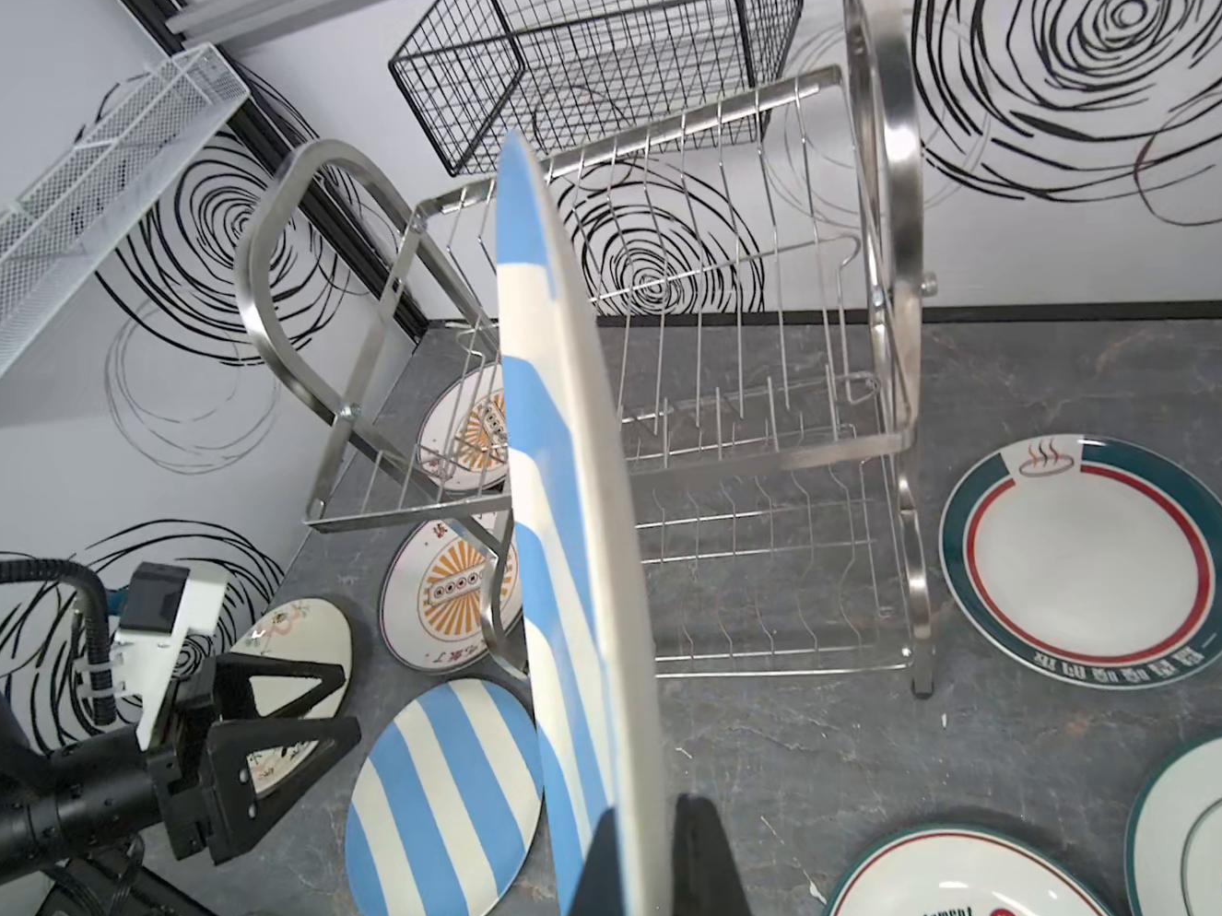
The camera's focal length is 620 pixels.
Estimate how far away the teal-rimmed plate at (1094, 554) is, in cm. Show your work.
True span ≈ 19.5 cm
Edge pixels: (1050, 674), (1141, 448)
Span in pixels = √((1141 - 1050)² + (674 - 448)²) = 244 px
Distance from the camera = focal length × true span / span in pixels = 620 × 19.5 / 244 = 49.5 cm
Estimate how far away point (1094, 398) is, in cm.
55.4
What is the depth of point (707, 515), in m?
0.629
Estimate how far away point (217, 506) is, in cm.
77.8
